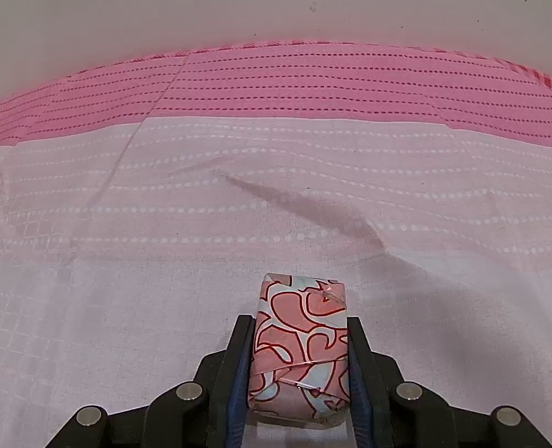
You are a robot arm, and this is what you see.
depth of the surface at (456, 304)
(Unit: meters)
0.128 meters
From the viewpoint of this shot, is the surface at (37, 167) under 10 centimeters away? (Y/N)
N
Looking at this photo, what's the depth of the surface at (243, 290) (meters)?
0.142 meters
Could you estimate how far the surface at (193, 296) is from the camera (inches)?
5.5 inches
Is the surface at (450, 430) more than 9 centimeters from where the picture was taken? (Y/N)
N
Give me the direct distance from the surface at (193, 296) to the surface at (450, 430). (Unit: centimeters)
11.2 centimeters
